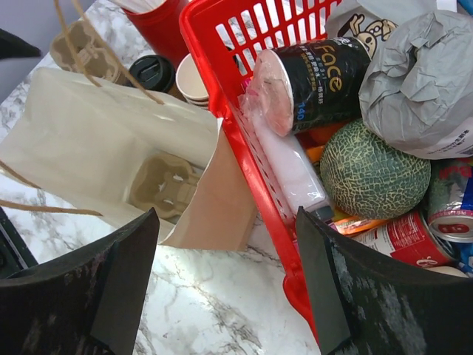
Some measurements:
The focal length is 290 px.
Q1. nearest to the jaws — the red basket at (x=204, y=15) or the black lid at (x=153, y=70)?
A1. red basket

